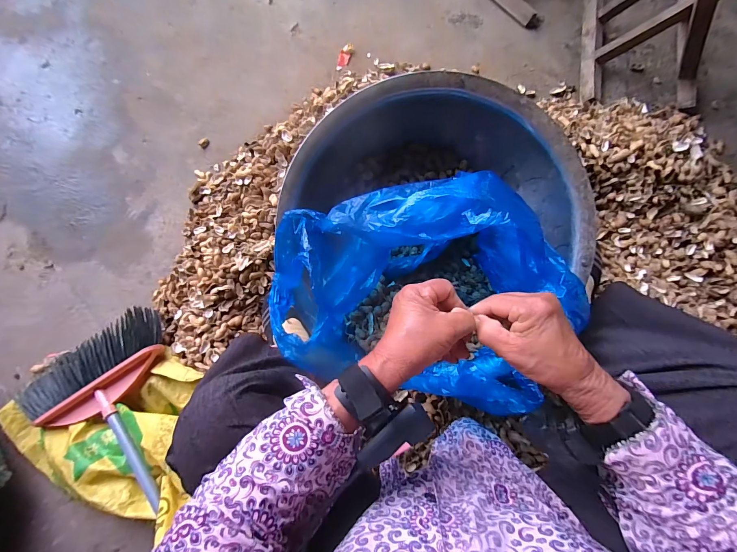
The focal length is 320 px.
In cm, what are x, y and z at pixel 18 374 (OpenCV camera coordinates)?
(-86.1, 24.1, 78.5)

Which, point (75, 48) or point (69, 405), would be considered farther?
point (75, 48)

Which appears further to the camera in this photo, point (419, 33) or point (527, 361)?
point (419, 33)

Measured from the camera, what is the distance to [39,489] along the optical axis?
757mm

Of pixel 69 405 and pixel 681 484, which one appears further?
pixel 69 405

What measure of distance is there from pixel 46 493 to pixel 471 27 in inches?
58.58

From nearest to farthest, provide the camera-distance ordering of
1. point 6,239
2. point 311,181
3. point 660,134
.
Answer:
point 311,181
point 660,134
point 6,239

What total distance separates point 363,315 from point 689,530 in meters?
0.384

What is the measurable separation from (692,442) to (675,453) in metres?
0.027

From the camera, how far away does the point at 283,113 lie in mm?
739

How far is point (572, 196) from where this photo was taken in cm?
45.8

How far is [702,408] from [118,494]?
2.923 ft

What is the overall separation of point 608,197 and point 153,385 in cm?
99.4

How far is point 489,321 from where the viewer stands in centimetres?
30.0

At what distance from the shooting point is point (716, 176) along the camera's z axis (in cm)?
63.5

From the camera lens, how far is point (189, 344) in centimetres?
64.5

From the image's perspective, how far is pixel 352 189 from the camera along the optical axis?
549 mm

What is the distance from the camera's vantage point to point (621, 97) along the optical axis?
71.2cm

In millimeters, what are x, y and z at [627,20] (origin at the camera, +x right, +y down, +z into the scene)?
(595, -589, 735)

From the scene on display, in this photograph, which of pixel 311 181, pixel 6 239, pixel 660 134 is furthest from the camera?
pixel 6 239

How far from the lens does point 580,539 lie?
0.246 meters

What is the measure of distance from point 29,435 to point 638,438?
1.113 metres

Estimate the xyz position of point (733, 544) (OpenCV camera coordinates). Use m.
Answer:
(0.251, 0.185, 0.219)
